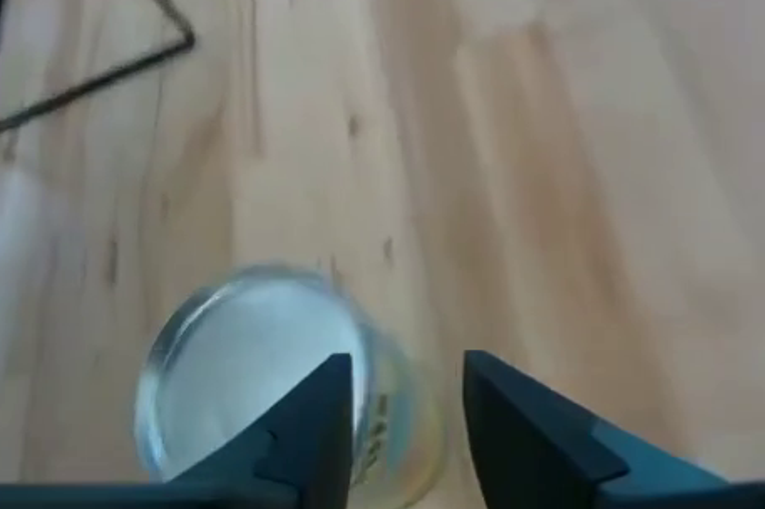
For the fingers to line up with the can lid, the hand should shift 3.8 cm to the left.
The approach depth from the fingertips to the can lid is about 4.0 cm.
